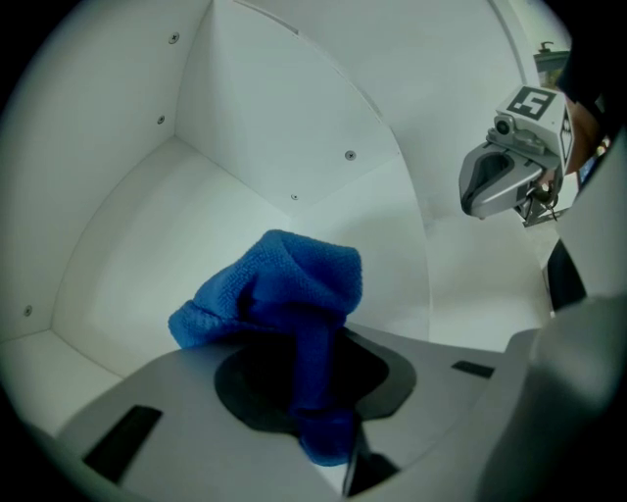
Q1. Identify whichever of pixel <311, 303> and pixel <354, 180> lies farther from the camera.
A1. Looks like pixel <354, 180>.

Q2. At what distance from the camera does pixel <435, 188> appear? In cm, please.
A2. Maybe 45 cm.

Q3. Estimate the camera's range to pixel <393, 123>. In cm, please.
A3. Roughly 32 cm from the viewpoint.

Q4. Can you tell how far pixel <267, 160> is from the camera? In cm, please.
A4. I'd say 21 cm.

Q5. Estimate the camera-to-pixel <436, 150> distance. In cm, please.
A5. About 35 cm from the camera.

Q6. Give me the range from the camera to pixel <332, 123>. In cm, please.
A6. 15 cm or so.

